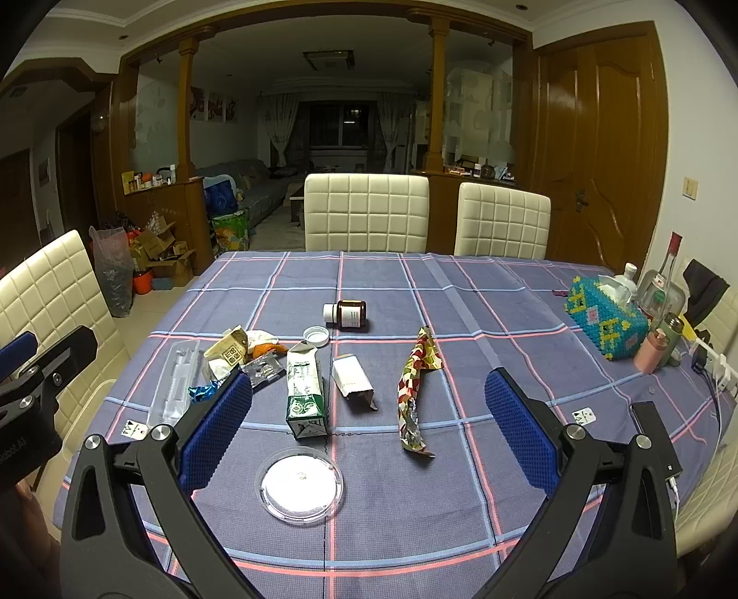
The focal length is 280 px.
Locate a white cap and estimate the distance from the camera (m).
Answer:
(316, 336), 0.440 m

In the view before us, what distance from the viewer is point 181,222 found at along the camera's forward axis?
199.5 cm

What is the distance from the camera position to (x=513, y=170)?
2007mm

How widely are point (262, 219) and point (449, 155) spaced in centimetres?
261.7

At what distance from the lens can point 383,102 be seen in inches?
187.69

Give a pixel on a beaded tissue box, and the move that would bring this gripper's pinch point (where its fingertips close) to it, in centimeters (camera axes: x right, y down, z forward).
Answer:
(604, 317), offset (45.6, 0.6, 28.2)

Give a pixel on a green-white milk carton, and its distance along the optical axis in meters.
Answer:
(304,392), 0.282 meters

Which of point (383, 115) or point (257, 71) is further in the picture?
point (383, 115)

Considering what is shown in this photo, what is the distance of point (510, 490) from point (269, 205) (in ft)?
14.098

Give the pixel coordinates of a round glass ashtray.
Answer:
(300, 484)

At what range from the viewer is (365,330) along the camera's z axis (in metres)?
0.469

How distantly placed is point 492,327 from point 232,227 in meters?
2.671

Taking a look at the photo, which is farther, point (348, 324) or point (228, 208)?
point (228, 208)

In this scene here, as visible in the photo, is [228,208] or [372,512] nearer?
[372,512]

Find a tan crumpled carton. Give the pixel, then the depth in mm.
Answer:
(229, 353), 349 mm

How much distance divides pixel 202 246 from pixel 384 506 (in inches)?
99.56

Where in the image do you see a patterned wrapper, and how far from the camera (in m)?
(414, 392), 0.304 m

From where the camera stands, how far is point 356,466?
25.8cm

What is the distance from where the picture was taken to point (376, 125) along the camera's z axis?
16.457ft

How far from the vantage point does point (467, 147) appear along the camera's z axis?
2.136m

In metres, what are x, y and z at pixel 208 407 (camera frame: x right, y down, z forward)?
(-0.053, 0.037, 0.079)

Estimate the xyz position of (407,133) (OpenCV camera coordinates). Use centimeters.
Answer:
(78.2, -320.8, 495.4)

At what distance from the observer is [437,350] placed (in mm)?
417
